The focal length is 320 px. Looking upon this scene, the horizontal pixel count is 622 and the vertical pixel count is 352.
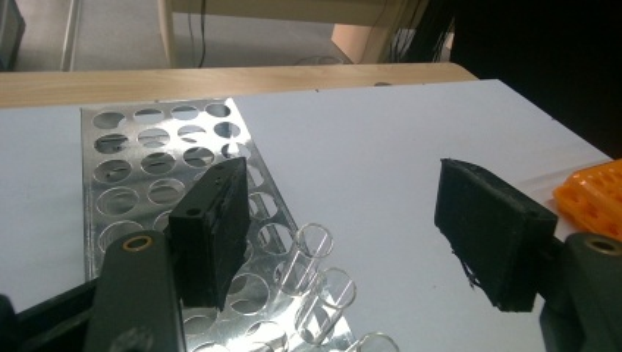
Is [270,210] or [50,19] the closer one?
[270,210]

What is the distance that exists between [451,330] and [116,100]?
15.83 inches

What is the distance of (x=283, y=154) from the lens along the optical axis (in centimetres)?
32.7

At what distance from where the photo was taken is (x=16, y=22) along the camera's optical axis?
1.433 m

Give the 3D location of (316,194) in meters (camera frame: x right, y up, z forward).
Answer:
(0.005, -0.017, 0.298)

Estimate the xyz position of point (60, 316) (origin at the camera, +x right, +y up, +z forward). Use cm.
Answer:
(-4.8, -2.7, 6.1)

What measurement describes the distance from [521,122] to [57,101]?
2.052 ft

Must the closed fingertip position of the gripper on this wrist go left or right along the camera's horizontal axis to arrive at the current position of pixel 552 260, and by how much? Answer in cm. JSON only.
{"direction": "right", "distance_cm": 4.3}

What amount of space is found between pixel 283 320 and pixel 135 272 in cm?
9.4

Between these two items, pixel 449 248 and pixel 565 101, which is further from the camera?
pixel 565 101

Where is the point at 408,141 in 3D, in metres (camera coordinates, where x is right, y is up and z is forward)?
(0.121, 0.043, 0.394)

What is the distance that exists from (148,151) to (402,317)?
0.679 ft

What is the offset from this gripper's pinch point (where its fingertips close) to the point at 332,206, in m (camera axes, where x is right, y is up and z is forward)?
(0.010, -0.025, 0.181)

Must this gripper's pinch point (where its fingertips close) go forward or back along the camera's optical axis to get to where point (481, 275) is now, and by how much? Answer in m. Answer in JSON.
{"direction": "back", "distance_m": 0.028}

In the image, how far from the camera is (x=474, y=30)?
51.61 inches

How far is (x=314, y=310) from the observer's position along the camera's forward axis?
0.481 ft

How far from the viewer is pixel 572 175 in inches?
13.10

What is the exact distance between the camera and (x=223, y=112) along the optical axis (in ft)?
0.776

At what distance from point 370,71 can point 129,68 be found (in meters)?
1.463

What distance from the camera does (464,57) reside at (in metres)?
1.378

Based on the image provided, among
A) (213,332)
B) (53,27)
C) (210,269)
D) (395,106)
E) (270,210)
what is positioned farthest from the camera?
(53,27)

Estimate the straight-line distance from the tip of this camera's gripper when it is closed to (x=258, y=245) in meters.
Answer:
0.072

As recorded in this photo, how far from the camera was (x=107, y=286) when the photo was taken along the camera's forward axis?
0.057 m

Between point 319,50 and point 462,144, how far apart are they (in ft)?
6.287

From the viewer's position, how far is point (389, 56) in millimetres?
1807

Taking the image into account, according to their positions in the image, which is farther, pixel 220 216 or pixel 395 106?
pixel 395 106

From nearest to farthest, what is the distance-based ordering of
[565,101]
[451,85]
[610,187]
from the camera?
1. [610,187]
2. [451,85]
3. [565,101]
